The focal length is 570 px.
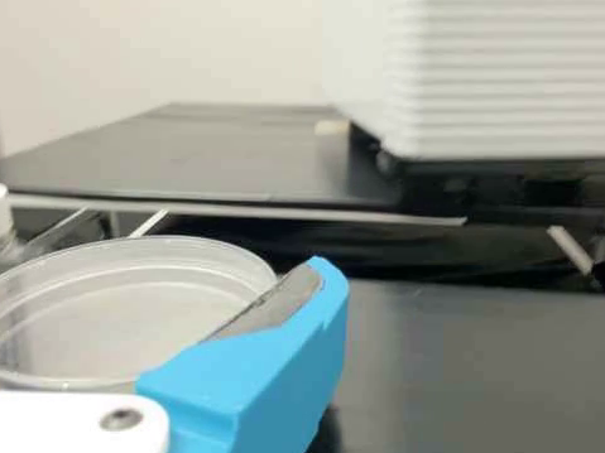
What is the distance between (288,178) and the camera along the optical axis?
445 millimetres

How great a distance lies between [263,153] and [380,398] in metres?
0.392

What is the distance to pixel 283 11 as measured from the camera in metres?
0.955

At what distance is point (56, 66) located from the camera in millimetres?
1038

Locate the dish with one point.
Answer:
(114, 314)

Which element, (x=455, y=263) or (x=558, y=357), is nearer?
(x=558, y=357)

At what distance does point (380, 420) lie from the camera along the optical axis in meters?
0.159

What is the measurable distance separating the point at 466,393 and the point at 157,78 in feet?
3.142

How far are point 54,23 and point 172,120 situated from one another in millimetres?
434

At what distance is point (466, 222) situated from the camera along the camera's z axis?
0.376 m

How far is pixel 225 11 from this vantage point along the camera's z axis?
967 millimetres

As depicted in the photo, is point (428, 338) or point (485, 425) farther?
point (428, 338)

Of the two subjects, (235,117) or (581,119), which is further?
(235,117)

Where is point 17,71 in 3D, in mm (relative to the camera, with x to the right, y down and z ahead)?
(-526, -286, 1050)

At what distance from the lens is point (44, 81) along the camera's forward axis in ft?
3.444

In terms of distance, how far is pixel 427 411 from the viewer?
0.163m

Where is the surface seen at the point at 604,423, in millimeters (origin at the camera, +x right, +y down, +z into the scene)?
(83, 54, 159)

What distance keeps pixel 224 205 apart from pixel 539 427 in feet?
0.890
